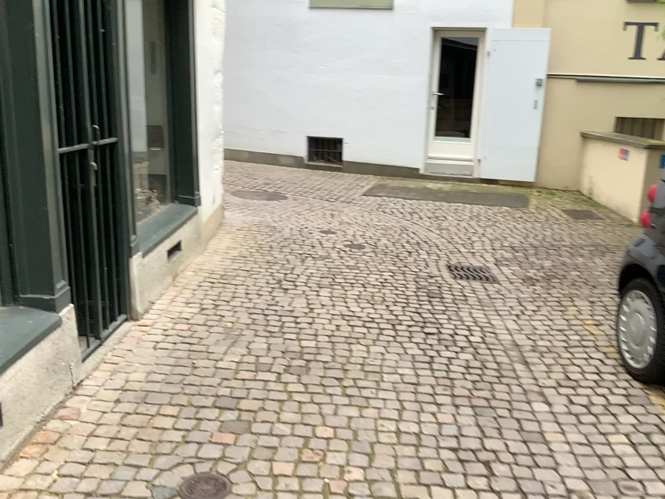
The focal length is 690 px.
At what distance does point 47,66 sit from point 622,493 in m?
2.91

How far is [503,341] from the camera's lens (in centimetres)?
442

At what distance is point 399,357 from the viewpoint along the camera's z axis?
4025 mm

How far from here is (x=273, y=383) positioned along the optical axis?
353 cm

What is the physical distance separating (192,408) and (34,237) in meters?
1.02

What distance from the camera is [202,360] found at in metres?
3.74

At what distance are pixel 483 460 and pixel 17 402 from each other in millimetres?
1887

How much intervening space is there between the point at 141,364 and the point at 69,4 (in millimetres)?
1762

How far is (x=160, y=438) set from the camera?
2.89 metres

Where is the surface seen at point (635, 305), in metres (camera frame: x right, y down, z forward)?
(1.65, 0.30, 3.71)

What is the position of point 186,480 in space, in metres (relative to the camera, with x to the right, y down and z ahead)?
(-0.55, 0.87, 2.60)

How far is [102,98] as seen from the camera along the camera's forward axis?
3.52 meters

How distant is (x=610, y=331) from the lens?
462cm

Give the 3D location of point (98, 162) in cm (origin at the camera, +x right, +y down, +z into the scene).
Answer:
(-119, -44, 358)

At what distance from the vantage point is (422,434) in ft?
10.1

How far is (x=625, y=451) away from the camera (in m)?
3.03

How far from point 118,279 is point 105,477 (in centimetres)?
147
